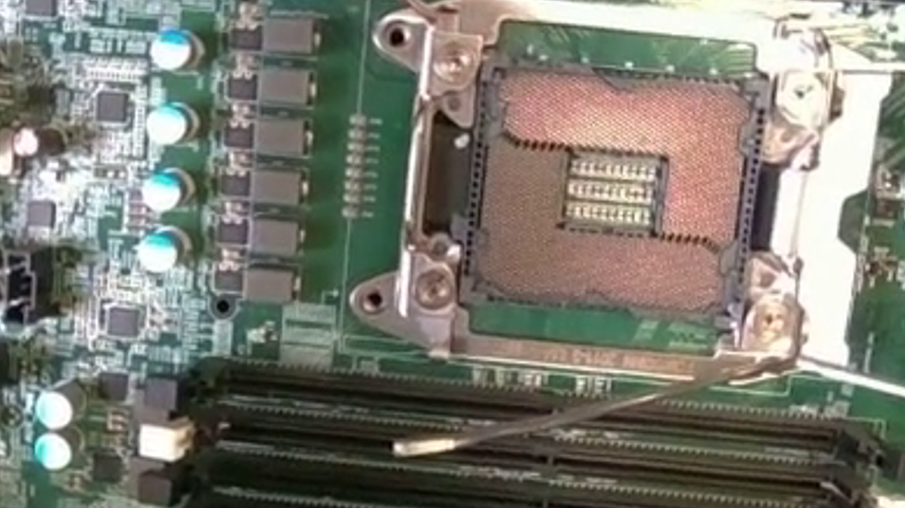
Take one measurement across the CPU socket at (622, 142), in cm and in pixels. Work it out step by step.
Physical size ≈ 7.8 cm
Edges: (602, 372), (634, 5)
Size in pixels = √((634 - 602)² + (372 - 5)²) = 368 px
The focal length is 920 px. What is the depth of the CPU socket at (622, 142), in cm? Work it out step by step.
Distance from the camera = focal length × physical size / size in pixels = 920 × 7.8 / 368 = 19.5 cm
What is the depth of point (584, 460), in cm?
19.8
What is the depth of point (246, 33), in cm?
19.3
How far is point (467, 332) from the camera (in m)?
0.197
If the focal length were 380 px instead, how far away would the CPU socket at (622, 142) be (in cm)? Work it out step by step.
Distance from the camera = focal length × physical size / size in pixels = 380 × 7.8 / 368 = 8.1 cm
